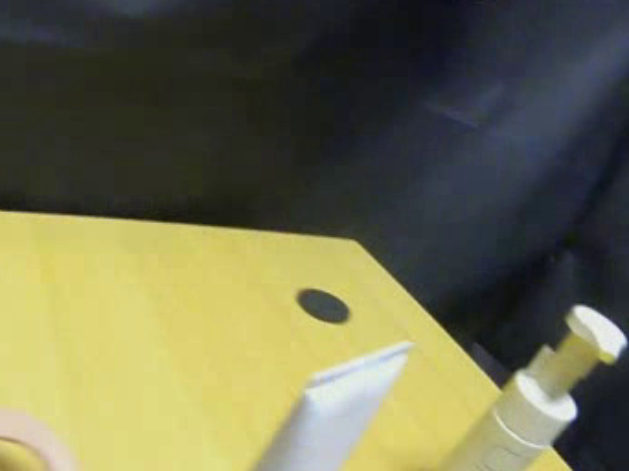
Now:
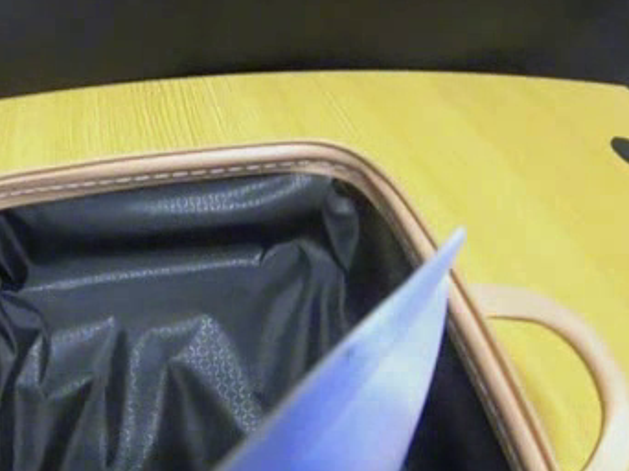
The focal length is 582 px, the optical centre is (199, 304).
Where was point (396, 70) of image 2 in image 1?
[82, 213]
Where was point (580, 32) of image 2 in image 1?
[294, 180]
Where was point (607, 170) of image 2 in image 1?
[277, 318]
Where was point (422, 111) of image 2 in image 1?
[89, 254]
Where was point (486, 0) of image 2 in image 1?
[181, 146]
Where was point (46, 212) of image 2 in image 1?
out of view
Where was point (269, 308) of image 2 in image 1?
out of view
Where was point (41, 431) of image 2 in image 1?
out of view
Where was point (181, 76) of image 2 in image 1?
out of view
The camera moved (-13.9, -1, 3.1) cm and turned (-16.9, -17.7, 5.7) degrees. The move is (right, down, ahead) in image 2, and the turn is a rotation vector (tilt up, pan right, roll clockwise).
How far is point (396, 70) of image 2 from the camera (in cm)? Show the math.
Match in image 1: (82, 213)
Lens distortion: too large to triangulate
Estimated depth ~ 45.2 cm
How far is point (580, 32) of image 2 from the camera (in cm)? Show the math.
Match in image 1: (294, 180)
Lens distortion: too large to triangulate
Estimated depth ~ 42.3 cm
